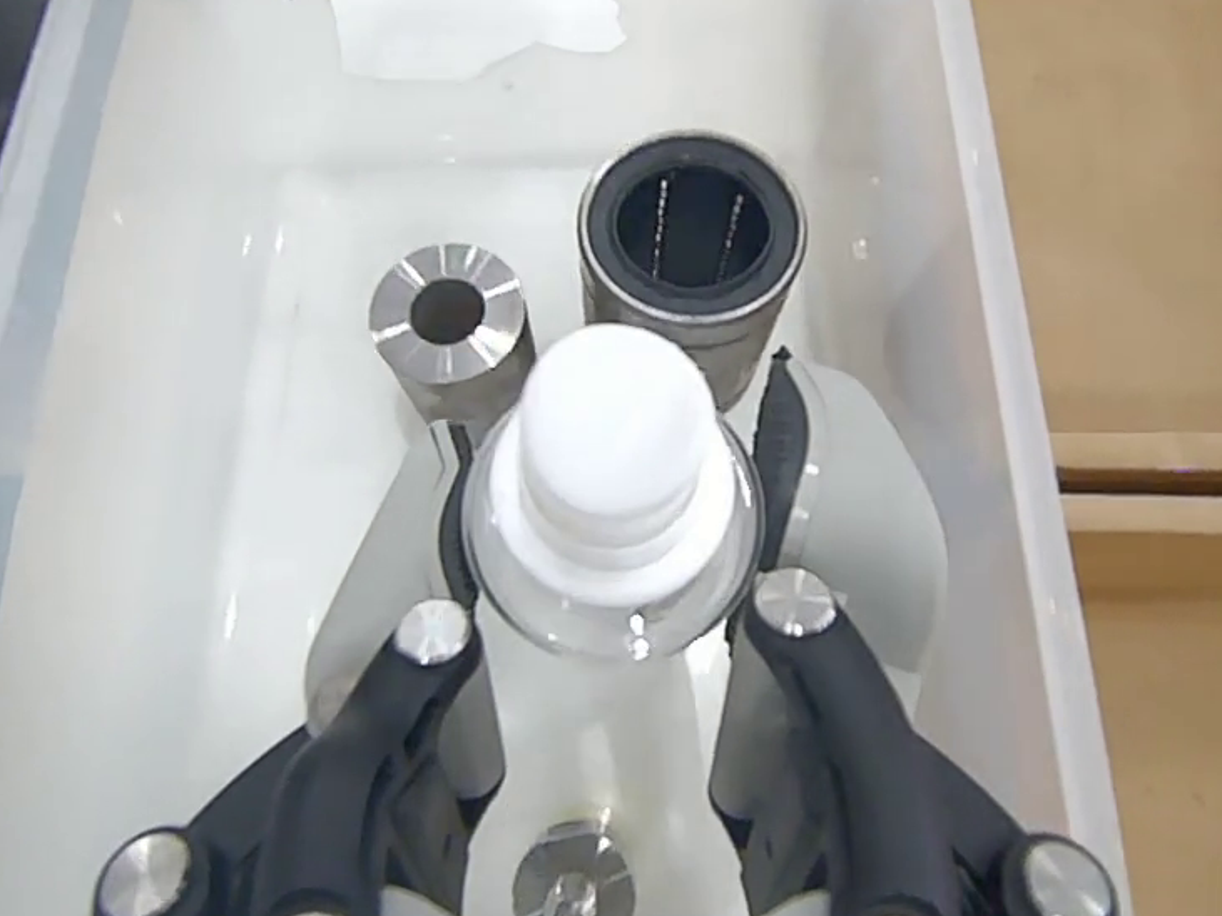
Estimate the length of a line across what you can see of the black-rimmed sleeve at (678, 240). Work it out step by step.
True span ≈ 5.2 cm
Edges: (591, 184), (781, 307)
Span in the image = √((781 - 591)² + (307 - 184)²) = 226 px
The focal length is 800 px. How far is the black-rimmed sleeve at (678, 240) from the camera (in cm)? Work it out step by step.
Depth = focal length · true span / span in the image = 800 · 5.2 / 226 = 18.4 cm
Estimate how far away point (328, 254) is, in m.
0.256
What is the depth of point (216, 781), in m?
0.206
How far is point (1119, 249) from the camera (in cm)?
25.8
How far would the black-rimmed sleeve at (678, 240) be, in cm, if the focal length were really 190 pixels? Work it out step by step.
Depth = focal length · true span / span in the image = 190 · 5.2 / 226 = 4.4 cm
